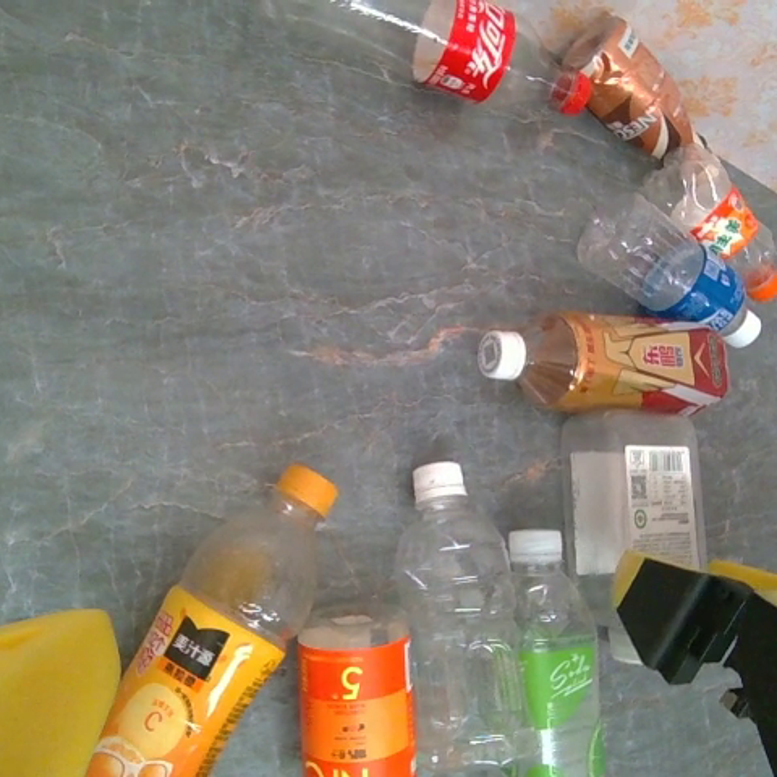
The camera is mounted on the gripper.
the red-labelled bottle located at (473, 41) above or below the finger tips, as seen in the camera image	above
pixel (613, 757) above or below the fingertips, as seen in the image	below
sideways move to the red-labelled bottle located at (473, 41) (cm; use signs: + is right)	+2.9
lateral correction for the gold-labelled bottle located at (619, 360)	right
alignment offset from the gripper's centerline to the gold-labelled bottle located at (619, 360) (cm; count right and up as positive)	(+12.3, -8.8)
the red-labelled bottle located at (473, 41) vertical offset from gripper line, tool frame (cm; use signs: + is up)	+9.7
